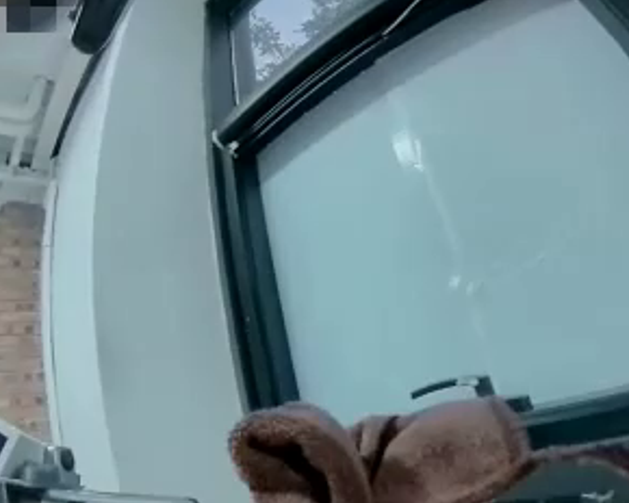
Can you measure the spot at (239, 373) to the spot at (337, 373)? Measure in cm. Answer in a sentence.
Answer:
The spot at (239, 373) and the spot at (337, 373) sit about 20.0 centimeters from each other.
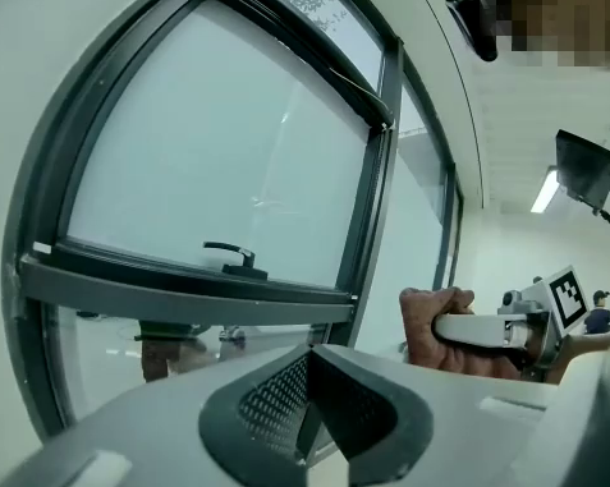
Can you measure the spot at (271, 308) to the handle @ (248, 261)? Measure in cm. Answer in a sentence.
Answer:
The spot at (271, 308) and the handle @ (248, 261) sit about 14.1 centimeters from each other.
